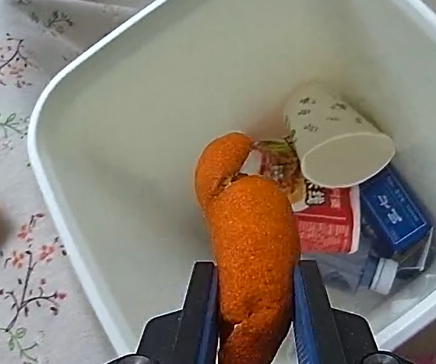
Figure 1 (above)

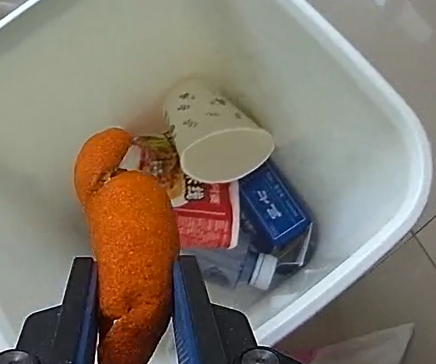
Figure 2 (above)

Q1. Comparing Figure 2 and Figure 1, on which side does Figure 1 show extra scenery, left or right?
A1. Left

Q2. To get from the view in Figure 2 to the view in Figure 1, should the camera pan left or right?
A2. Left

